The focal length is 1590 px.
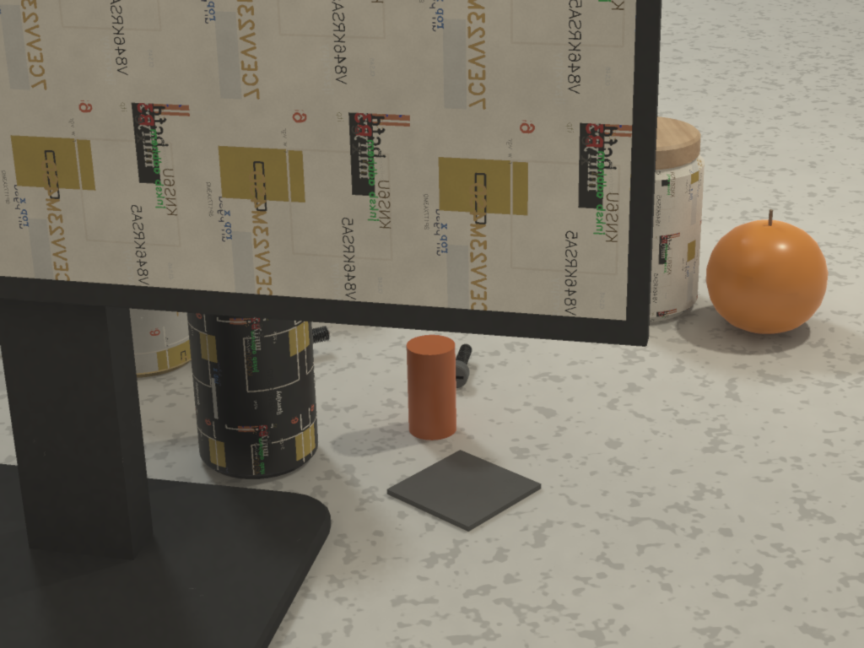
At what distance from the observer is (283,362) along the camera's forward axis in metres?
0.837

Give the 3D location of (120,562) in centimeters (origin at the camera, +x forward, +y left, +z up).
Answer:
(77.1, 15.1, -11.5)

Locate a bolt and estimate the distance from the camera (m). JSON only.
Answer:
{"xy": [462, 365], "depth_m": 0.957}

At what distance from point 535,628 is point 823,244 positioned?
53.5 centimetres

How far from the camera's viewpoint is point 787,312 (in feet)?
3.248

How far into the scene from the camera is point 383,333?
3.399 feet

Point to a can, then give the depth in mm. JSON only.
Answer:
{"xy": [253, 394], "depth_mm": 838}

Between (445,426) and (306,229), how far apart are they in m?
0.256

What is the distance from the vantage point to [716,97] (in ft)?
5.006

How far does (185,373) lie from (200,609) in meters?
0.278

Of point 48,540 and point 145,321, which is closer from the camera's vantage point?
point 48,540

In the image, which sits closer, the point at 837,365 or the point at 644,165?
the point at 644,165

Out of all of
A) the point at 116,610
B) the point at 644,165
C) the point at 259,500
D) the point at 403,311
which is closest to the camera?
the point at 644,165

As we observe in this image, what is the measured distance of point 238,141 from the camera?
25.98 inches

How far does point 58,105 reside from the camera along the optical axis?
0.672 m

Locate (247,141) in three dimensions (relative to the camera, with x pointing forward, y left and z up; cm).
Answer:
(65.9, 7.6, 7.6)

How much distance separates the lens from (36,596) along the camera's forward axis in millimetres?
745

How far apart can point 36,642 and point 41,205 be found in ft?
0.639

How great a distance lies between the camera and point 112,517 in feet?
2.509
